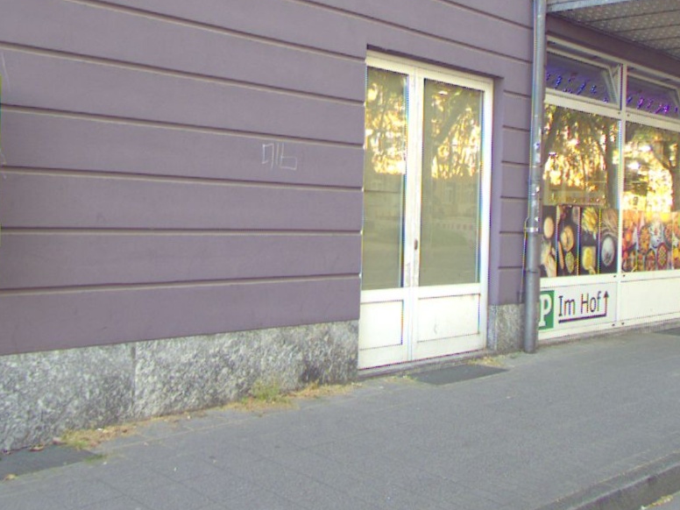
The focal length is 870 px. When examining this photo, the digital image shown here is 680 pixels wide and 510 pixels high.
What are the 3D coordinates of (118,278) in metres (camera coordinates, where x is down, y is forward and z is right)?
(0.13, 4.96, -1.29)

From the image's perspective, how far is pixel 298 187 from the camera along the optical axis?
238 inches

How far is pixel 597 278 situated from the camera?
9.73 m

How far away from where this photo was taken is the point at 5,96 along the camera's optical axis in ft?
14.3

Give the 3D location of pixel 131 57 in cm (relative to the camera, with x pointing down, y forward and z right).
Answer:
(-111, 494, -122)

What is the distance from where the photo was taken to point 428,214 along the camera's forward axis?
7497 mm

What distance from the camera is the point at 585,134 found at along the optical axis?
20.0 meters

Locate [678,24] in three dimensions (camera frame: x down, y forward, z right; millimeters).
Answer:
(-2285, 9190, 3455)

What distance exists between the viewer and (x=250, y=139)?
5.66 m

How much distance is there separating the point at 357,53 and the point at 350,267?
1534 millimetres

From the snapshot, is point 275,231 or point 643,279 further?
point 643,279

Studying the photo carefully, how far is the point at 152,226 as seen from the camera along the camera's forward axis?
16.9 feet

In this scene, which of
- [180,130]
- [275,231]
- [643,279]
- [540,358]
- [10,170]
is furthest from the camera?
[643,279]

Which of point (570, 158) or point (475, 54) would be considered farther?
point (570, 158)

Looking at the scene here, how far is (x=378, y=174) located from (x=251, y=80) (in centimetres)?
167

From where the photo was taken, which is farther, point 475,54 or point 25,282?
point 475,54

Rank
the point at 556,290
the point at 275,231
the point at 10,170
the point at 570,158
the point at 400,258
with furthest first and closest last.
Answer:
the point at 570,158 > the point at 556,290 > the point at 400,258 > the point at 275,231 > the point at 10,170

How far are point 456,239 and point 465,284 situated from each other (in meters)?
0.40

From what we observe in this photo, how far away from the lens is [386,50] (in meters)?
6.87

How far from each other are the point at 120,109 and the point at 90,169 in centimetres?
39

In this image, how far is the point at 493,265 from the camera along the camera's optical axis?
26.8 ft

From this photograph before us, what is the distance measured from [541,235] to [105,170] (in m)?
4.72

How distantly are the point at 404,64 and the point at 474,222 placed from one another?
1.69 meters
